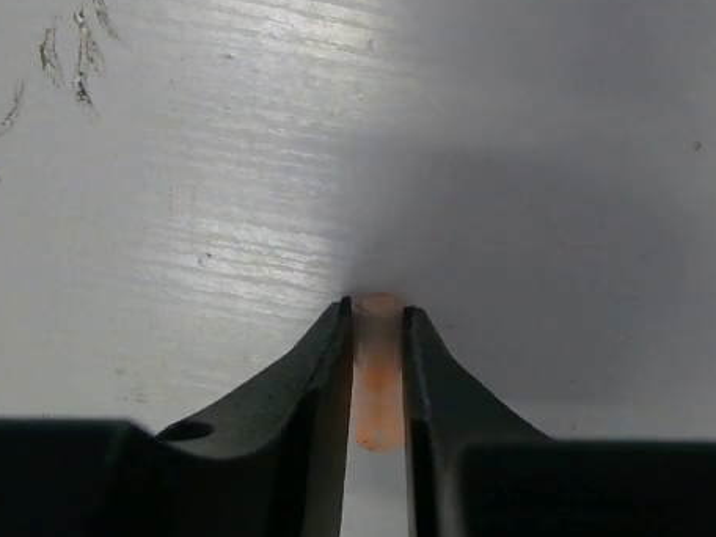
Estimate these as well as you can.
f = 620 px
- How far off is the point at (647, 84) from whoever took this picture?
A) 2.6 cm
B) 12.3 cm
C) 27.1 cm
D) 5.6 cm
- B)
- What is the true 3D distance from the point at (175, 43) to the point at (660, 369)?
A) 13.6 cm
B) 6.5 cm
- A)
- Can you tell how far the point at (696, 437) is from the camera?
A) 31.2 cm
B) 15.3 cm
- B)
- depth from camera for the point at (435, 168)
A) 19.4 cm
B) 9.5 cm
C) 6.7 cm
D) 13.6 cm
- D)
